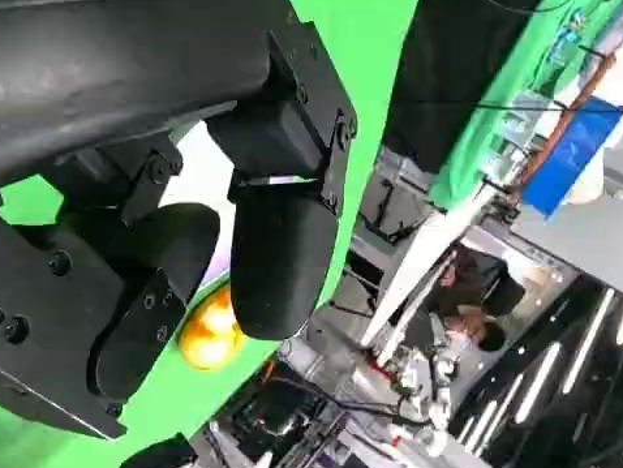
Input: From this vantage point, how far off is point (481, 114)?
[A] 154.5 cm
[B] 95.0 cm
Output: [B]
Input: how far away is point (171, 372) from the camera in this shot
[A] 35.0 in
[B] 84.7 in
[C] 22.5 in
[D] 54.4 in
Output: [C]
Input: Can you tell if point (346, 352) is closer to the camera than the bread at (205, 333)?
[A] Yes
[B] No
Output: [B]
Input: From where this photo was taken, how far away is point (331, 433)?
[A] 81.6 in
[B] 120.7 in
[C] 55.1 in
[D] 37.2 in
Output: [B]
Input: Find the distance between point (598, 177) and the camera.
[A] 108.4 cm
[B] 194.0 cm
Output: [A]
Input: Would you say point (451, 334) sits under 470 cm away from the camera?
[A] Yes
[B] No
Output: [A]
